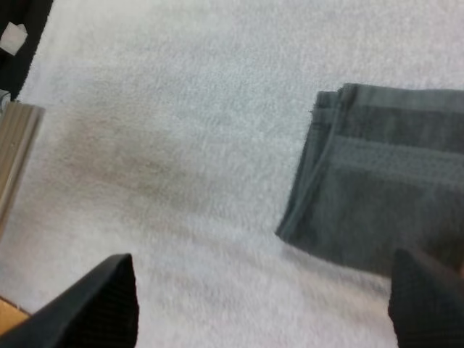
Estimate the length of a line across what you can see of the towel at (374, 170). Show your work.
Real size ≈ 16.5 cm
Edge pixels: (368, 271), (380, 87)
Size in pixels = sqrt((380 - 368)^2 + (271 - 87)^2) = 184 px
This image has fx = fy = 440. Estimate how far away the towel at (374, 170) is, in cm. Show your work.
Distance = focal length * real size / size in pixels = 440 * 16.5 / 184 = 39.5 cm
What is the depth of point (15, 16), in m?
1.052
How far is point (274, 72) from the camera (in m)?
0.463
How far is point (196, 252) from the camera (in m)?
0.452
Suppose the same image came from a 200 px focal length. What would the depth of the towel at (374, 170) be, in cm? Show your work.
Distance = focal length * real size / size in pixels = 200 * 16.5 / 184 = 17.9 cm
